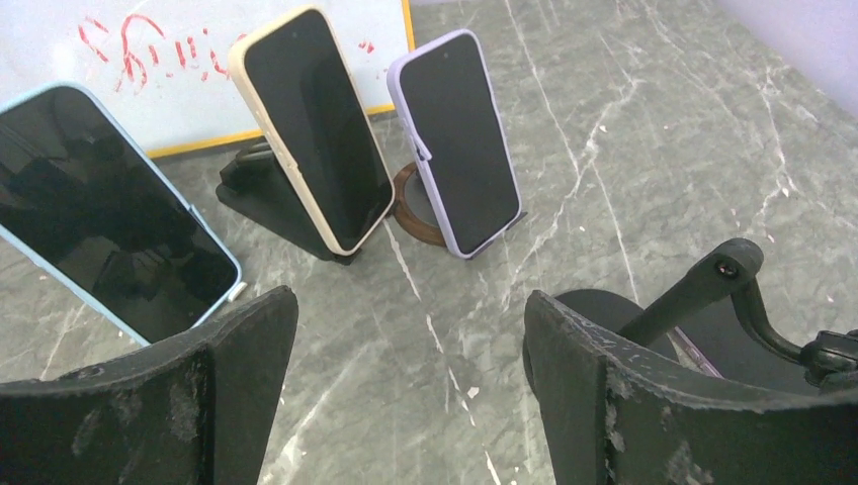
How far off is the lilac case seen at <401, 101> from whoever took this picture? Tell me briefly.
0.267 metres from the camera.
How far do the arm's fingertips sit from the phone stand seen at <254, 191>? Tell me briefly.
I'd put it at 0.244 metres.
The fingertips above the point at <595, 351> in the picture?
Yes.
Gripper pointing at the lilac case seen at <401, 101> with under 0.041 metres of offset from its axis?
Yes.
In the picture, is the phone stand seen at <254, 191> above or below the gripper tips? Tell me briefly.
The phone stand seen at <254, 191> appears above the gripper tips in the picture.
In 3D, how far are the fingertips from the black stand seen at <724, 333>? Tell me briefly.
Distance is 0.302 metres.
